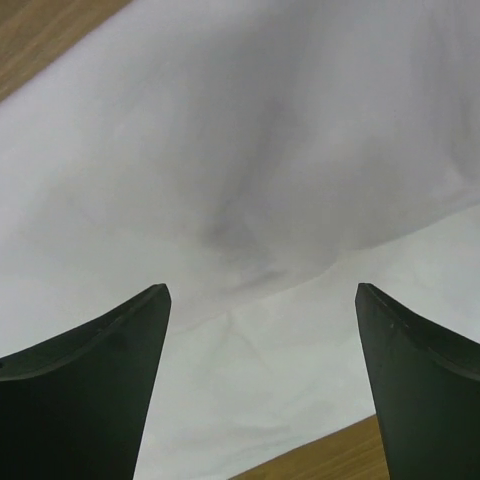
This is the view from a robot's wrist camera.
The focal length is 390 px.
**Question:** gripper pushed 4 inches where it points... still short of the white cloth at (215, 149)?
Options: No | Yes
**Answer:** No

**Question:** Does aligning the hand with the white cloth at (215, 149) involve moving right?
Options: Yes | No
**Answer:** No

